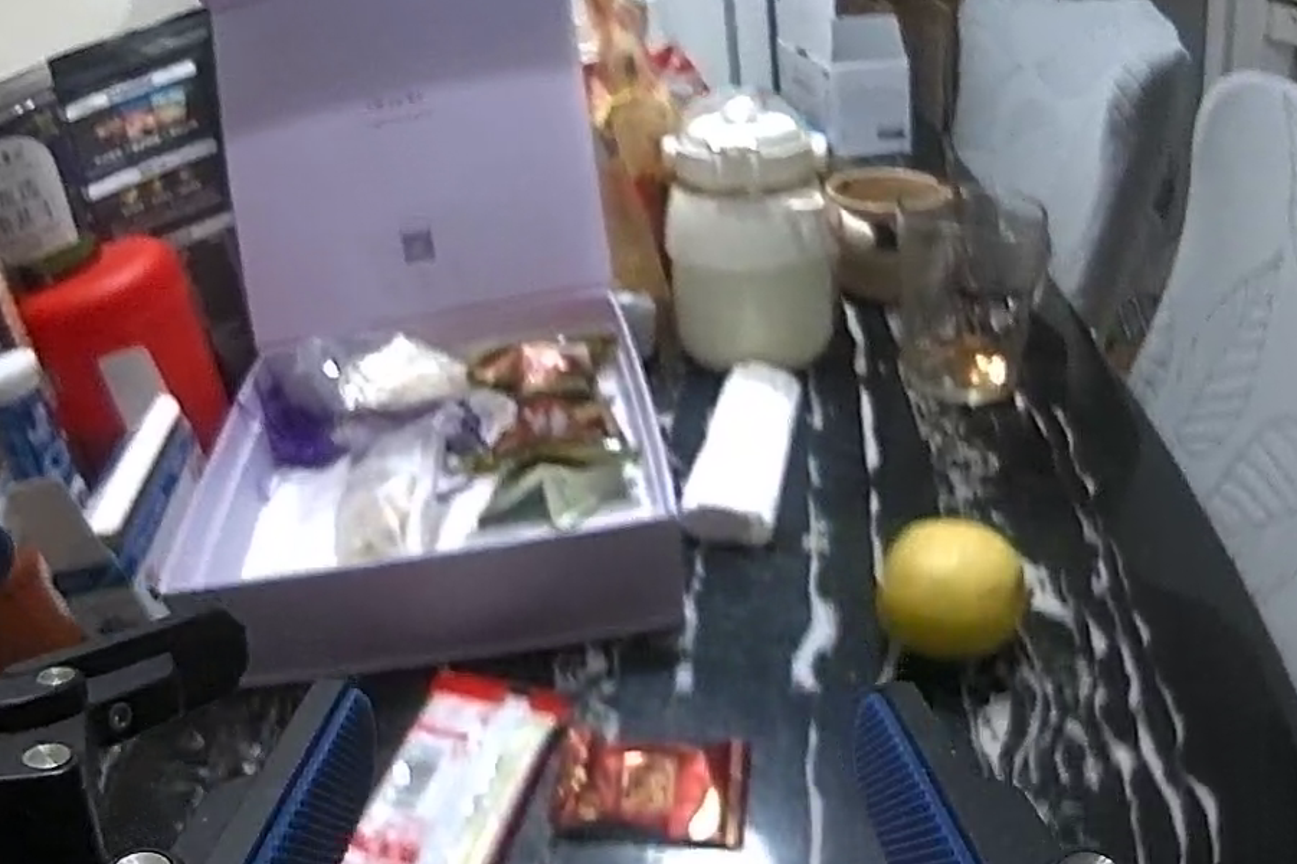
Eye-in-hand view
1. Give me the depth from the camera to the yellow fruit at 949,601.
The depth is 0.307 m.
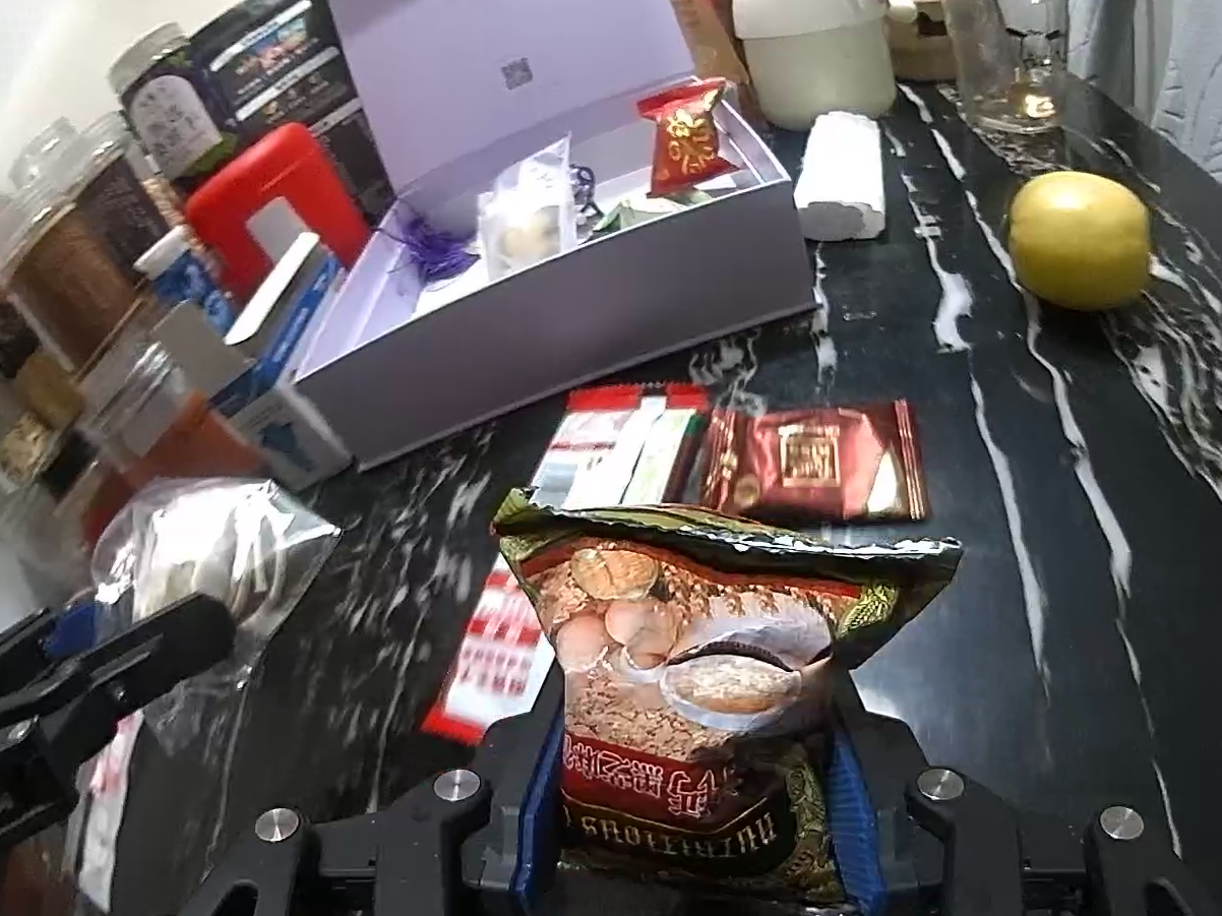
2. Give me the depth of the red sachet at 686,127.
The depth is 0.288 m.
